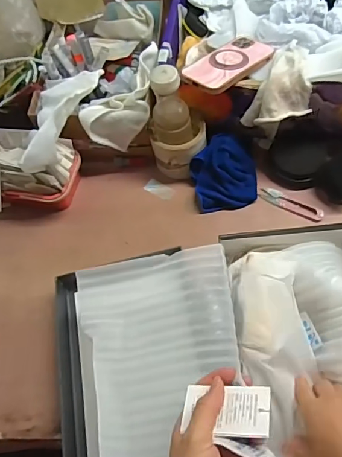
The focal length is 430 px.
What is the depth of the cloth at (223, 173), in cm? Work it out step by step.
Edge pixels: (222, 133), (222, 210)
True size ≈ 12.2 cm
Size in pixels = 210 − 133 = 77 px
Depth = focal length × true size ÷ size in pixels = 430 × 12.2 ÷ 77 = 68.1 cm
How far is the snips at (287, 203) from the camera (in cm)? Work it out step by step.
Edge pixels: (259, 190), (322, 219)
True size ≈ 10.9 cm
Size in pixels = √((322 − 259)² + (219 − 190)²) = 69 px
Depth = focal length × true size ÷ size in pixels = 430 × 10.9 ÷ 69 = 67.9 cm
